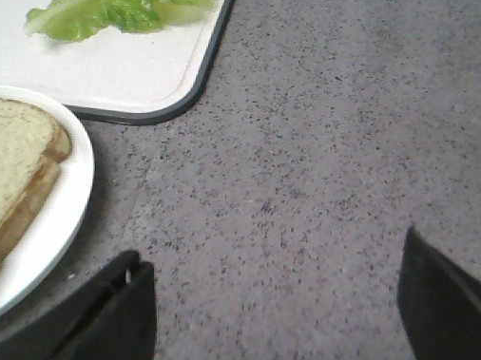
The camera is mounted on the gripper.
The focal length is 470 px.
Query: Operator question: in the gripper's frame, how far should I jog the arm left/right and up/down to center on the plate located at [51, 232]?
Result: 127 mm left / 68 mm down
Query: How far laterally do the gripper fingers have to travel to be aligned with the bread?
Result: 155 mm left
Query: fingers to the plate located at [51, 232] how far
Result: roughly 201 mm
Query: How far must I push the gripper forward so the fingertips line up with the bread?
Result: roughly 170 mm
